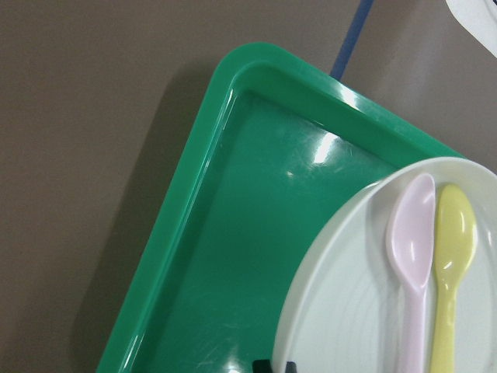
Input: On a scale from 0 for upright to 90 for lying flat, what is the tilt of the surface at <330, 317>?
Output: roughly 85 deg
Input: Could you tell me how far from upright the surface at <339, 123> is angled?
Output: roughly 19 deg
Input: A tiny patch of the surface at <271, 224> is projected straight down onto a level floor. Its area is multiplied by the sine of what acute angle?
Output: roughly 89 deg
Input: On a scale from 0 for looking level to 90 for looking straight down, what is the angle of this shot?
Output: roughly 68 deg
